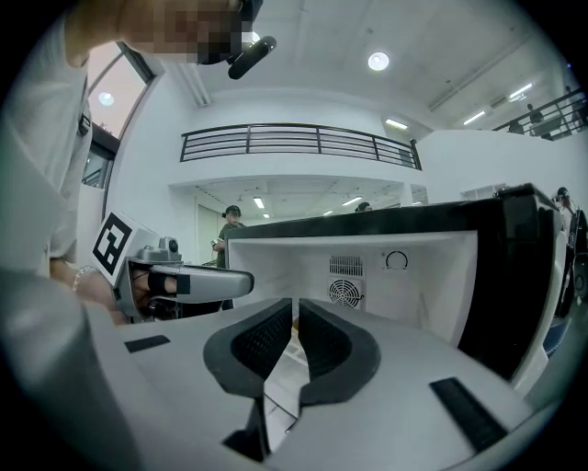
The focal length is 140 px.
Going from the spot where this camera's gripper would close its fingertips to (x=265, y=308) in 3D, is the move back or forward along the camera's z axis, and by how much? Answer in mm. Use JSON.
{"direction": "back", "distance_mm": 18}

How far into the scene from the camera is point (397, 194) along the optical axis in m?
3.49

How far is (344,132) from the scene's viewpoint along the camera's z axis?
2758 millimetres

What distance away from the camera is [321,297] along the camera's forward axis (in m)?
0.38

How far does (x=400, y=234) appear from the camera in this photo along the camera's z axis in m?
0.10

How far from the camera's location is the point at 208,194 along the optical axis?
3777mm

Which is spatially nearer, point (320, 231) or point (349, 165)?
point (320, 231)

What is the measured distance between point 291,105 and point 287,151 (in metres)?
1.36

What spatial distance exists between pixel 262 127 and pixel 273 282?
131.84 inches

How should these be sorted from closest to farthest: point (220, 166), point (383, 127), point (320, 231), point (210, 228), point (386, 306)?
point (320, 231) → point (386, 306) → point (220, 166) → point (383, 127) → point (210, 228)

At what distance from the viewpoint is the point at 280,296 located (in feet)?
1.31

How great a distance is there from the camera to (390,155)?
9.548ft

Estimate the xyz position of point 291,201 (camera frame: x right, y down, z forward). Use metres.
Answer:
(-0.099, -1.017, 4.395)

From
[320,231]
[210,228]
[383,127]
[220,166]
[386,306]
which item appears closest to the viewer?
[320,231]

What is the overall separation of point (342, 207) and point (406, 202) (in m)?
2.12

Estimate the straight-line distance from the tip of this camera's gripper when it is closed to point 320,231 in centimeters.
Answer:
7.6

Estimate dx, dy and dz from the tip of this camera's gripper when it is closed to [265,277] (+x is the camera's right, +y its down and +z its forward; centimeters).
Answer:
(-7.2, 6.9, 25.9)

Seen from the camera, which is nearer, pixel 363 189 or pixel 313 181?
pixel 313 181

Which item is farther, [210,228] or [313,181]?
[210,228]

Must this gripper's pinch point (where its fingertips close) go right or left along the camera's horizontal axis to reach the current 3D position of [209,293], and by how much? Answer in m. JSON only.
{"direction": "left", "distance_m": 0.073}

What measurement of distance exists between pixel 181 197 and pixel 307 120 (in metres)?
3.48

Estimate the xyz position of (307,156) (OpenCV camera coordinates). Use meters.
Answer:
(0.247, -1.497, 2.546)

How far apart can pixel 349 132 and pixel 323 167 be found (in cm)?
132.3

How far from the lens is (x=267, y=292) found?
0.37 metres

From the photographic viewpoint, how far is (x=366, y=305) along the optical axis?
29.7 centimetres

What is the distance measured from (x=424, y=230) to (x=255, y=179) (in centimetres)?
298.5

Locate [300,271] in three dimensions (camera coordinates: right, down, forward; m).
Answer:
(0.019, 0.124, 0.431)
